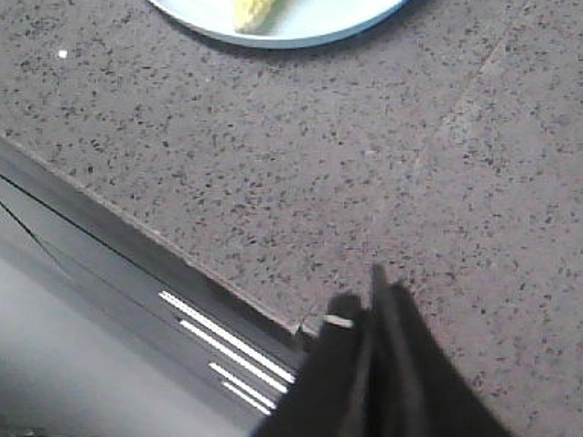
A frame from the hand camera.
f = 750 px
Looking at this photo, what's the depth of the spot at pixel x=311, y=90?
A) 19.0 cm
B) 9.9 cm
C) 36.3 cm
C)
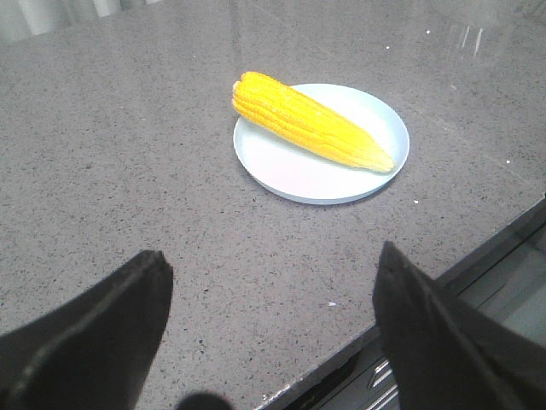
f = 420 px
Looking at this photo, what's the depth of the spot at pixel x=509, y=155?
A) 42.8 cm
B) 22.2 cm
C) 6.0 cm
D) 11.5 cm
A)
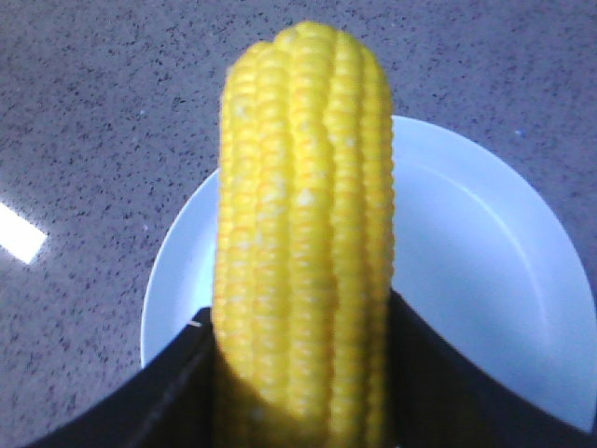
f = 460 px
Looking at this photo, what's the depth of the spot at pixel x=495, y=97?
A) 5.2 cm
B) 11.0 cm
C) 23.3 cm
C)
